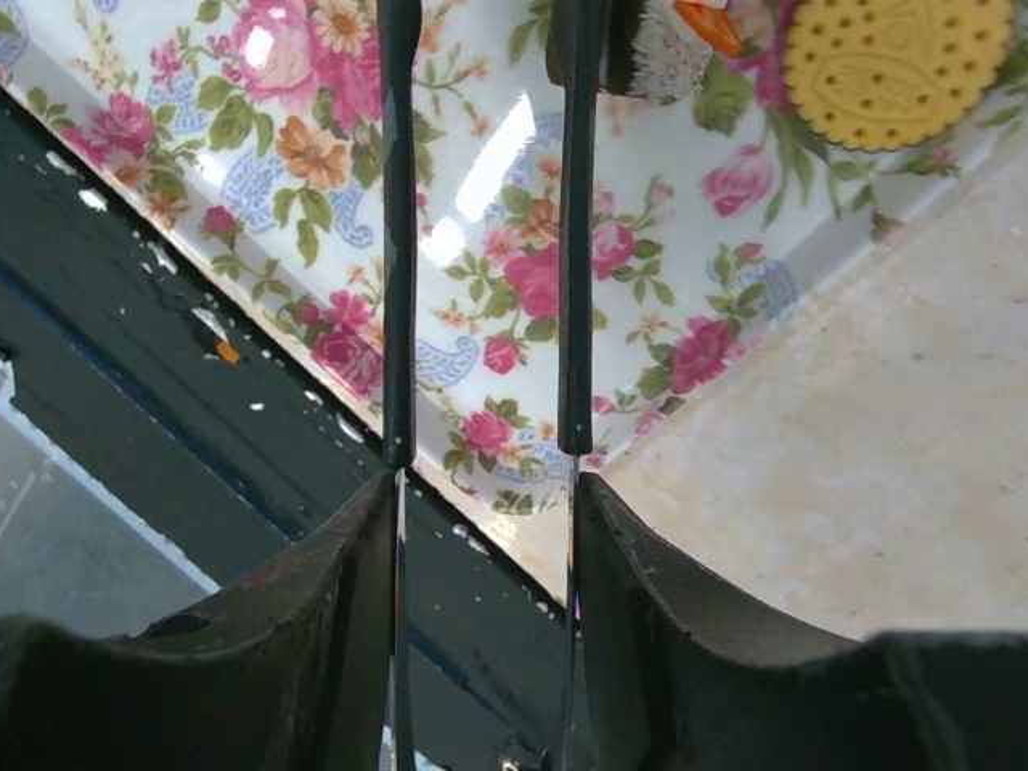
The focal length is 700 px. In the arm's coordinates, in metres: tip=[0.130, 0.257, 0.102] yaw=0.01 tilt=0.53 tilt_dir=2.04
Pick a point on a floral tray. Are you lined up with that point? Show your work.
Floral tray: at (209, 97)
Where the gripper would land: (564, 351)
Error right in the image ≈ -0.118 m
Error up in the image ≈ 0.077 m
Image right, in the arm's axes = (cos(yaw), sin(yaw)) = (cos(0.01), sin(0.01)) = (1.000, 0.010)
Image up, in the arm's axes = (-sin(yaw), cos(yaw)) = (-0.010, 1.000)
Move = error right * image right + error up * image up = -0.118 * (1.000, 0.010) + 0.077 * (-0.010, 1.000) = (-0.119, 0.076) m
Goal = tip + move = (0.130, 0.257) + (-0.119, 0.076) = (0.011, 0.333) m
Length of the move = sqrt((-0.119)^2 + 0.076^2) = 0.141 m
Lined up (within 0.02 m)? 0.141 >= 0.02, so no
